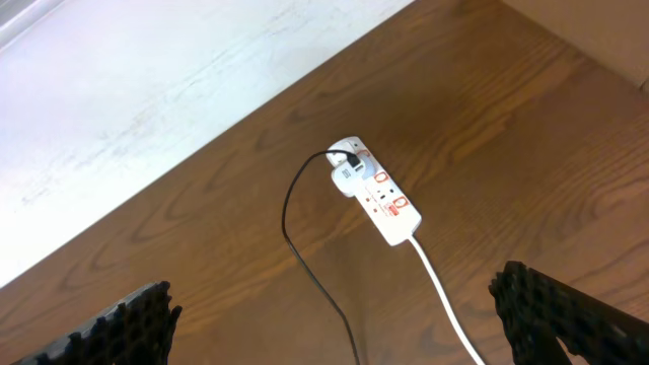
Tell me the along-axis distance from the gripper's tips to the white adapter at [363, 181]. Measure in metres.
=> 0.410
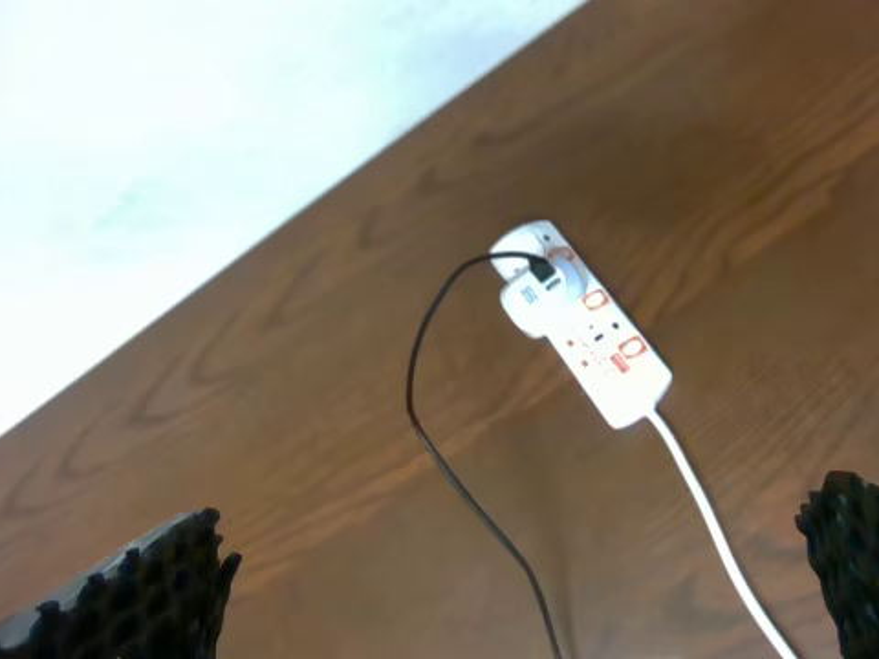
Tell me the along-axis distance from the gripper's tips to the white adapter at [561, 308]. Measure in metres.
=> 0.388
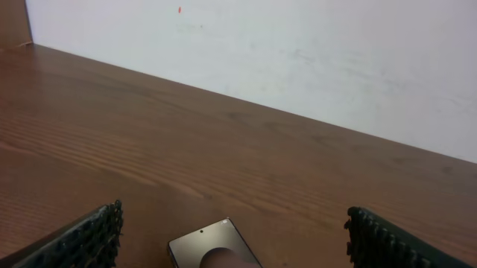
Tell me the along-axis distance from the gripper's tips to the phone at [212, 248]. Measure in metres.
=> 0.102
